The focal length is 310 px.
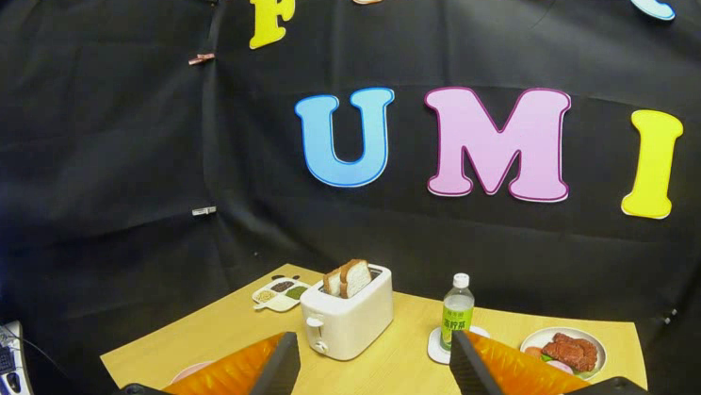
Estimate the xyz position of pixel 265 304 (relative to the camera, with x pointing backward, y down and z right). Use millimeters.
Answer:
(-790, 338, -243)

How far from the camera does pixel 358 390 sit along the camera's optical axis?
453mm

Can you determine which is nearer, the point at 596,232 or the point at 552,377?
the point at 552,377

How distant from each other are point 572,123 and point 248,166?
1012 millimetres

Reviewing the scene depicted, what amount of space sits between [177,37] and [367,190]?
104.0 centimetres

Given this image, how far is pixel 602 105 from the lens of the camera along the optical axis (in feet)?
1.53

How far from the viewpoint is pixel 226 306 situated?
791 mm

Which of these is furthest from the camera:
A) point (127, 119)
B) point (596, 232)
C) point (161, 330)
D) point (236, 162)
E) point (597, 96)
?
point (236, 162)

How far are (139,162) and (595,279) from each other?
56.48 inches

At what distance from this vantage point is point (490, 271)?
2.296 feet

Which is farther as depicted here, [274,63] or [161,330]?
[274,63]

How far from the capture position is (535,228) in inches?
24.30

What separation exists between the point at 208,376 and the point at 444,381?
1.675ft

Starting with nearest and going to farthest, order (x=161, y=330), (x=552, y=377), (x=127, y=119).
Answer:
(x=552, y=377) → (x=161, y=330) → (x=127, y=119)

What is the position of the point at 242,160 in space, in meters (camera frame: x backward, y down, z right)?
(-1.088, -0.159, -0.399)

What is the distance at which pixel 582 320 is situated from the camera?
1.723 feet

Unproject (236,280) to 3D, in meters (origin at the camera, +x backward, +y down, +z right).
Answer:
(-1.179, 0.384, -0.477)

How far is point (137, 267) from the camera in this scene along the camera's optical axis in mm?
905

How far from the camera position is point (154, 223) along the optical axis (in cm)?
96.5

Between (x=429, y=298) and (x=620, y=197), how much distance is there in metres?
0.60

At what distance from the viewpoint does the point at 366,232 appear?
0.88m

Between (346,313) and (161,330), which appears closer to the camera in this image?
(346,313)

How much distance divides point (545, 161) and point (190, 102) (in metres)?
1.18
